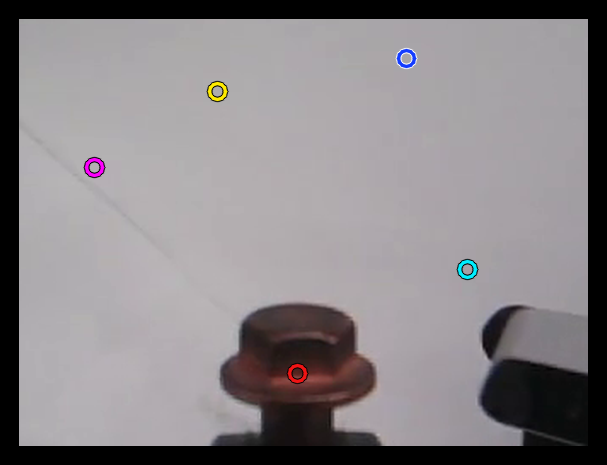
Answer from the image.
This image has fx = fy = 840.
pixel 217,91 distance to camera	63.8 cm.
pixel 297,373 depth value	10.0 cm.
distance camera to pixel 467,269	62.1 cm.
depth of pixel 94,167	68.6 cm.
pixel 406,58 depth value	59.0 cm.
